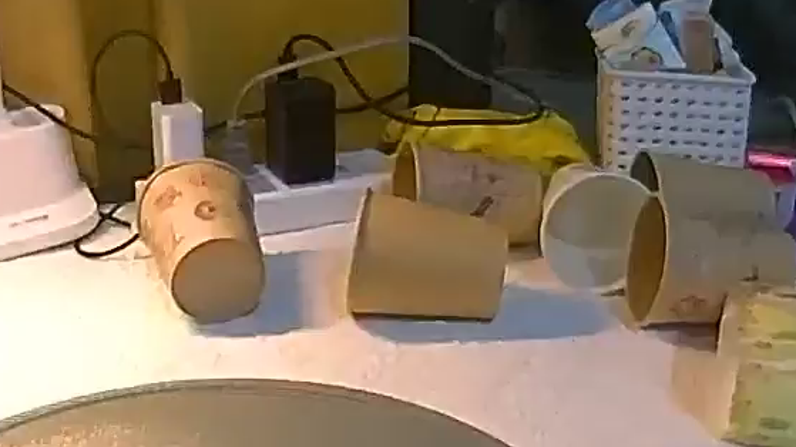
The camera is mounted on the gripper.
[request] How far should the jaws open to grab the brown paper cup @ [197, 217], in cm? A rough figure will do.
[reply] Looks like 6 centimetres.
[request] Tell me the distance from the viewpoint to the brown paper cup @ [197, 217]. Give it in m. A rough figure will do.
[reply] Roughly 0.47 metres from the viewpoint.
